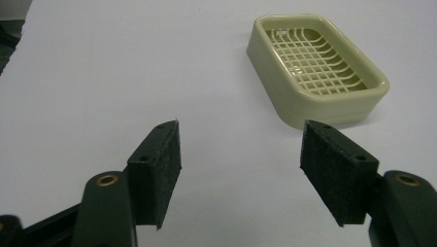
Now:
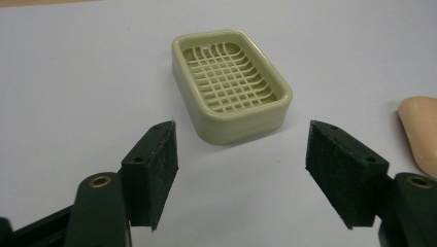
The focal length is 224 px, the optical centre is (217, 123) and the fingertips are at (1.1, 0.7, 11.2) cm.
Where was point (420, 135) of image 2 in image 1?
out of view
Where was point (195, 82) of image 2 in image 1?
[283, 62]
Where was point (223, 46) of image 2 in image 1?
[301, 32]
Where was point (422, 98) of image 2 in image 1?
out of view
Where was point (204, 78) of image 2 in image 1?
[286, 61]
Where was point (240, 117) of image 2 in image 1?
[331, 101]
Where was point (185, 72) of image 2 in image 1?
[271, 51]
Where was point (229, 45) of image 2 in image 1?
[307, 31]
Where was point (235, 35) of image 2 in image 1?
[316, 20]
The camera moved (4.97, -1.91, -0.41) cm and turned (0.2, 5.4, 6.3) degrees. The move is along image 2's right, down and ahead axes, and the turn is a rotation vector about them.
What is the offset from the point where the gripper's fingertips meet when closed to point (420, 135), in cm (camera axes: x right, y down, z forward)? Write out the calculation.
Same point in image 1: out of view, so can't triangulate
Depth ≈ 18.8 cm
Right of the camera ≈ 17.2 cm
Down from the camera ≈ 1.1 cm
From the fingertips = (right, down, depth) - fingertips = (17.2, 1.1, 18.8) - (1.1, 0.7, 11.2) = (16.1, 0.4, 7.6) cm
Is that point where the fingertips would close? no
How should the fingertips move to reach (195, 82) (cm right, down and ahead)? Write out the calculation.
Same point in image 1: (283, 62)
Lens distortion: small
With the camera's turn undone = (283, 62) rotated by (-0.2, -5.4, -6.3) degrees = (254, 59)
Parallax in x = 254 - 195 = 59 px
Pixels from centre = 254 - 217 = 37 px
Depth = (focal length * move right - pixels from centre * move ahead) / parallax = (224 * 4.97 - 37 * (-0.41)) / 59 = (1113.28 - (-15.17)) / 59 = 1128.45 / 59 = 19.1 cm
Right of the camera = (x - centre x) * depth / focal length = (195 - 217) * 19.1 / 224 = -1.9 cm
Down from the camera = (y - centre y) * depth / focal length = (82 - 123) * 19.1 / 224 = -3.5 cm
From the fingertips = (right, down, depth) - fingertips = (-1.9, -3.5, 19.1) - (1.1, 0.7, 11.2) = (-3.0, -4.2, 7.9) cm
Is that point where the fingertips would close? no
